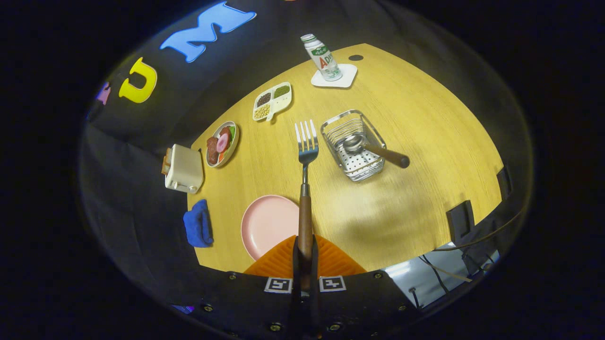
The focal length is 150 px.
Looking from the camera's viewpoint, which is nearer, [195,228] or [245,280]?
[245,280]

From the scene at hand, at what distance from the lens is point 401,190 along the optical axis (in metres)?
0.248

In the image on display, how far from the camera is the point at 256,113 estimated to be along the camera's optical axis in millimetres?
492

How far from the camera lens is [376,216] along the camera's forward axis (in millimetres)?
258

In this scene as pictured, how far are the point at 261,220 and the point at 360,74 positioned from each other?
554mm

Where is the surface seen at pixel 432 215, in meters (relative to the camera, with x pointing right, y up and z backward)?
(0.232, -0.083, -0.204)

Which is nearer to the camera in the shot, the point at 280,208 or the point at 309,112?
the point at 280,208

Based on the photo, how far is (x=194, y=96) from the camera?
507mm

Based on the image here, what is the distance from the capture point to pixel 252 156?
45.9 centimetres

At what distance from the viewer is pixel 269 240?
34.5 cm

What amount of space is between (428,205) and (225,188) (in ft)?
1.894

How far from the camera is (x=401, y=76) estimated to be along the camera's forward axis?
0.920ft

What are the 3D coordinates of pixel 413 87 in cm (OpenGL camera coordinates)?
(28.4, 26.8, -26.1)

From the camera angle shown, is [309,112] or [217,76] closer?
[309,112]

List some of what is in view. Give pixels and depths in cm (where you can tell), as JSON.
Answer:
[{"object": "white coaster", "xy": [346, 77], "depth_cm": 35.9}, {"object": "blue cloth", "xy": [198, 228], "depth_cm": 44.7}, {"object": "bottle", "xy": [322, 57]}, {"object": "wooden table", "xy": [415, 141], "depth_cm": 24.9}, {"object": "cream toaster", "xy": [183, 169], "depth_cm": 49.5}, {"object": "pink plate", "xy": [267, 224], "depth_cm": 35.7}]

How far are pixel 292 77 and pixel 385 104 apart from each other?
0.393 metres

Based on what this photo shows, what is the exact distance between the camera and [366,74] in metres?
0.337

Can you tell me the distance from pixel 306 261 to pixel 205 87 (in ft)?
2.703
